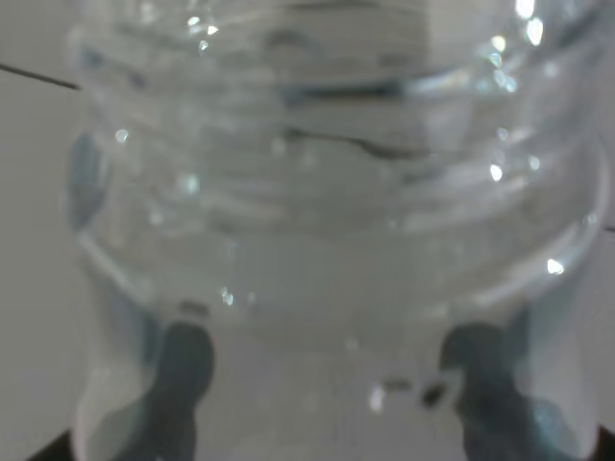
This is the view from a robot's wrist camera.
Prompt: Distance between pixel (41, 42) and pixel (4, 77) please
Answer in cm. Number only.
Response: 2.8

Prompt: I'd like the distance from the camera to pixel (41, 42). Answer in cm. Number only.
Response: 33.2

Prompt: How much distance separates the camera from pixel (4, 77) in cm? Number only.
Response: 32.8

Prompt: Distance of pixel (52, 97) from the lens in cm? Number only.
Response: 32.5

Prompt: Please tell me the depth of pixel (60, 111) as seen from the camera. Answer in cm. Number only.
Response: 32.2

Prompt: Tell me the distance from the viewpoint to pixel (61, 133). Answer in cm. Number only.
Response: 31.7

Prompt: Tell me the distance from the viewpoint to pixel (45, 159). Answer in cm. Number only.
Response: 31.1

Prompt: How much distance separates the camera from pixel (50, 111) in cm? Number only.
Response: 32.2

